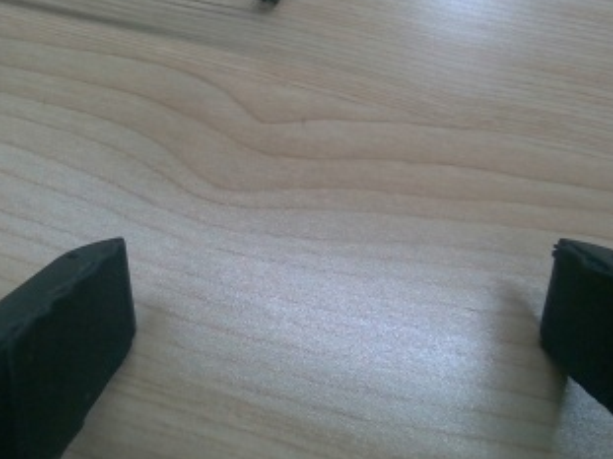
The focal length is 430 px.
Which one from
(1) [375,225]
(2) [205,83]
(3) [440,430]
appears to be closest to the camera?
(3) [440,430]

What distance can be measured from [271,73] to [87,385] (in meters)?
0.102

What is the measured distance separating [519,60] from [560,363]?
3.73 inches

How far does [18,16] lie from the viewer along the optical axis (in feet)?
0.474

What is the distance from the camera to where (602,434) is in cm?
9.0

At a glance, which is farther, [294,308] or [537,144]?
[537,144]

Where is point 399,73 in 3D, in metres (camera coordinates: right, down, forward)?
(0.029, -0.049, 0.134)

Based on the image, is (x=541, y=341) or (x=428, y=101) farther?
(x=428, y=101)

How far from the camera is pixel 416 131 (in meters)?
0.124

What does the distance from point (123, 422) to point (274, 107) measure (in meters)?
0.091

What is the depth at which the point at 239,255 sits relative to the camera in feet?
0.350

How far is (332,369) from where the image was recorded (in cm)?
9.5

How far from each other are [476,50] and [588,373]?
0.343 feet

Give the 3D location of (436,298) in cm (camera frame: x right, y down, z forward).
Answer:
(3.1, 1.6, 10.2)

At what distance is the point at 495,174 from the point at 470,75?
0.119ft

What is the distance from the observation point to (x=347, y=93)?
13.0 cm

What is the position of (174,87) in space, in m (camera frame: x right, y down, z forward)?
(-0.041, -0.044, 0.131)

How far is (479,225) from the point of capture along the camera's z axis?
11.1 cm

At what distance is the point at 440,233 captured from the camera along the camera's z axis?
11.0 centimetres

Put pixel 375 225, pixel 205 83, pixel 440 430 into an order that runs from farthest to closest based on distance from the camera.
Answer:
pixel 205 83
pixel 375 225
pixel 440 430

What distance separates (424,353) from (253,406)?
40 millimetres

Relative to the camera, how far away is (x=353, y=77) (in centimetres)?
13.3

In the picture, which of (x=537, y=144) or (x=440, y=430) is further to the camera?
(x=537, y=144)
